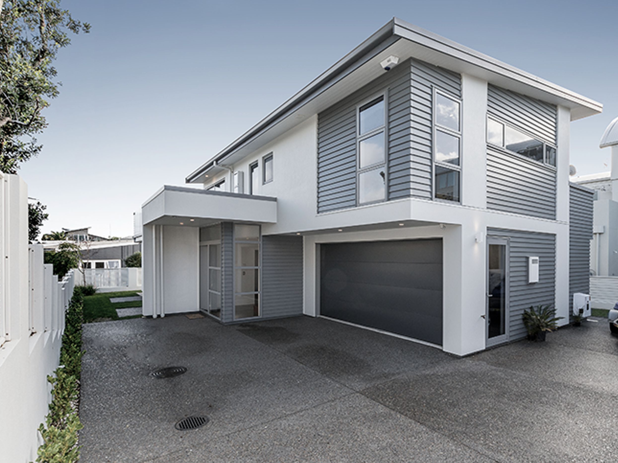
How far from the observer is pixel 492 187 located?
23.8 feet

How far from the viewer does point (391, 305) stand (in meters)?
8.25

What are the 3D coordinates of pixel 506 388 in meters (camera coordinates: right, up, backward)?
(2.87, -2.27, -5.02)

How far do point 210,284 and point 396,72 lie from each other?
25.8 feet

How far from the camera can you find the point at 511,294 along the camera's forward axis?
7.50 metres

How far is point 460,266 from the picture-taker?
255 inches

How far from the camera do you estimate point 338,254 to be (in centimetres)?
992

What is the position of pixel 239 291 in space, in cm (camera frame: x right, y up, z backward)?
(-195, -170, -992)

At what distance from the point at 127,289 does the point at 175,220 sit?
10888 mm

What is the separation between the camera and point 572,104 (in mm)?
8464

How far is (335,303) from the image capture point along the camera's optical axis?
997 centimetres

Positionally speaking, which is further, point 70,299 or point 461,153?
point 70,299

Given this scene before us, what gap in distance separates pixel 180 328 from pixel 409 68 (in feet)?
26.2

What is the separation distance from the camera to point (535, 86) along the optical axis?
24.6ft

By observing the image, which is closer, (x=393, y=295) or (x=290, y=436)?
(x=290, y=436)

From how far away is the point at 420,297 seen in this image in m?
7.57

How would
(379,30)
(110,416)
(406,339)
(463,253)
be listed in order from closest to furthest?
1. (110,416)
2. (379,30)
3. (463,253)
4. (406,339)

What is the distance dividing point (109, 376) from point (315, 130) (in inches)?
254

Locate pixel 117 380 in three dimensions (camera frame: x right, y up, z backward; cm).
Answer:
(-295, -230, -552)

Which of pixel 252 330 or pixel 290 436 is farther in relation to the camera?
pixel 252 330

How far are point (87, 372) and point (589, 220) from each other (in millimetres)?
12610

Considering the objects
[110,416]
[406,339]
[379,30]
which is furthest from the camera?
[406,339]

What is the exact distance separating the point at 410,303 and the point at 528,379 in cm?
279
